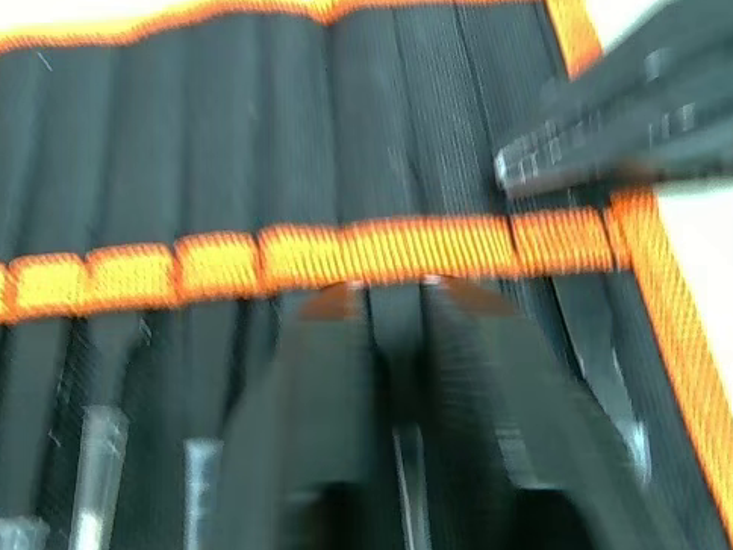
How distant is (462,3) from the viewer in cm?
13.4

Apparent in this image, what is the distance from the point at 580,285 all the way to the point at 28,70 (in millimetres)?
124

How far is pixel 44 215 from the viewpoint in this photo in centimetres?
11.2

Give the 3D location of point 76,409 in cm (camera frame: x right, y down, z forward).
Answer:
(-4.9, 2.3, 10.0)

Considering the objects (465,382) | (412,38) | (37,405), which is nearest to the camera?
(465,382)

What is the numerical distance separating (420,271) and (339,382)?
0.140ft

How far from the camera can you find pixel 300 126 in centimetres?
12.0

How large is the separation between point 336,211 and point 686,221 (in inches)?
2.74

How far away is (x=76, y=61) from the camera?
0.423 feet

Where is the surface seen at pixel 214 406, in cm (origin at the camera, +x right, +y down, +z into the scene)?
(-2.5, 2.2, 9.9)

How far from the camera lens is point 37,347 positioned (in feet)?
0.336

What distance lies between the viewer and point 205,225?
11.1 centimetres

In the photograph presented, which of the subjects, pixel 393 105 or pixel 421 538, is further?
pixel 393 105

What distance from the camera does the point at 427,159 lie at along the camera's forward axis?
0.383 feet

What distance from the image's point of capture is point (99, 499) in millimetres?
95

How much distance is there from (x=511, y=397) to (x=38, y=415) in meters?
0.078

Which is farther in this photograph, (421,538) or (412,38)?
(412,38)

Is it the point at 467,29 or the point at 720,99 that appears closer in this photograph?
the point at 720,99

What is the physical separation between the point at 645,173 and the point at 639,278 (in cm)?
1.9

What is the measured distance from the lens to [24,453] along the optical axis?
0.315 ft

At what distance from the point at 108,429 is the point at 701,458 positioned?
9.7cm

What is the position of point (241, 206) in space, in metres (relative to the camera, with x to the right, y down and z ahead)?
(-0.024, -0.013, 0.112)

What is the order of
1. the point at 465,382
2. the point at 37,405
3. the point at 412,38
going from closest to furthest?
the point at 465,382, the point at 37,405, the point at 412,38
